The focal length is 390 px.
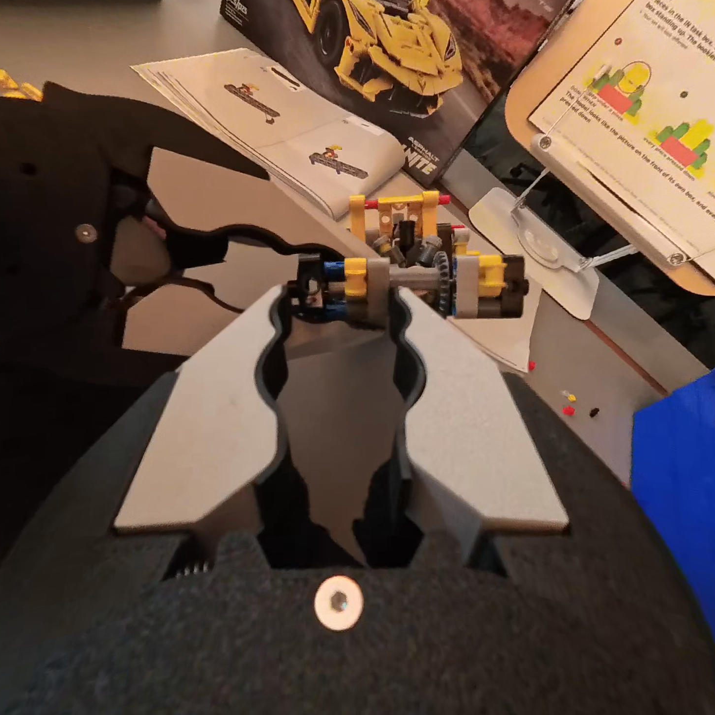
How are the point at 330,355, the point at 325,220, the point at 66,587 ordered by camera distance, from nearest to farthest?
the point at 66,587 → the point at 325,220 → the point at 330,355

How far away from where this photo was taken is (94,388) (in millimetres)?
220

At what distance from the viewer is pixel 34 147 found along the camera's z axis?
0.365ft

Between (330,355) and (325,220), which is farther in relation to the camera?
(330,355)

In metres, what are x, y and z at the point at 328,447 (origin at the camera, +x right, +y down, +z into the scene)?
(-0.021, 0.064, 0.293)

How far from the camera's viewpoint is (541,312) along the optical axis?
1.692 ft

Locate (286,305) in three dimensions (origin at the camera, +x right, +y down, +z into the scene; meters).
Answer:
(-0.022, -0.017, 0.122)

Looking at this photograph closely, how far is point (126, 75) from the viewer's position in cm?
37.9

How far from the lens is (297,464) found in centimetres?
27.6

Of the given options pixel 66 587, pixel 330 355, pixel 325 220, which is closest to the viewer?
pixel 66 587

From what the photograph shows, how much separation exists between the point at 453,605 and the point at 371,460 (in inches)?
10.07

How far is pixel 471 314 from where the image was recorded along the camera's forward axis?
14.7cm

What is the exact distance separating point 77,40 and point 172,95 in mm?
102

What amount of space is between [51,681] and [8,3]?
57.7 cm

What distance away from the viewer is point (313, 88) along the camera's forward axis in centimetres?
52.0

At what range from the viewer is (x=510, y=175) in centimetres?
237.8

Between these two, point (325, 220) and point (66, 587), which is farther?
point (325, 220)

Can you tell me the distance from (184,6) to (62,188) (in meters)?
0.57

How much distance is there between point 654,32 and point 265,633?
1.926ft

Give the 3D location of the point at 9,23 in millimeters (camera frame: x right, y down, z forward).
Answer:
(-328, -315, 341)

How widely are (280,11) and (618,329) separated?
64.2cm

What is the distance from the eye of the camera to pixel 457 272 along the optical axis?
141 millimetres
